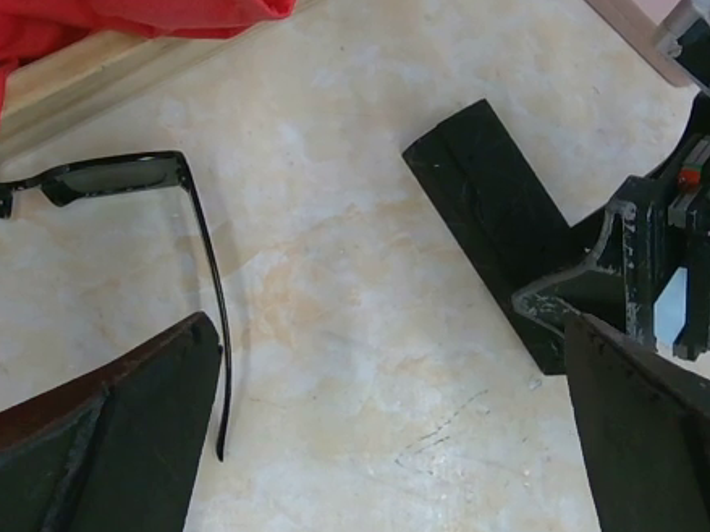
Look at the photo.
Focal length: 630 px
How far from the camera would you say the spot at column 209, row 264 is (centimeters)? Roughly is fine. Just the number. 34
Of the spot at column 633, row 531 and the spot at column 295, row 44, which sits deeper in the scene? spot at column 295, row 44
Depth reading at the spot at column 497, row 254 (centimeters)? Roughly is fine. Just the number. 35
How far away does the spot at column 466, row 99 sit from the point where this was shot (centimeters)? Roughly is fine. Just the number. 40
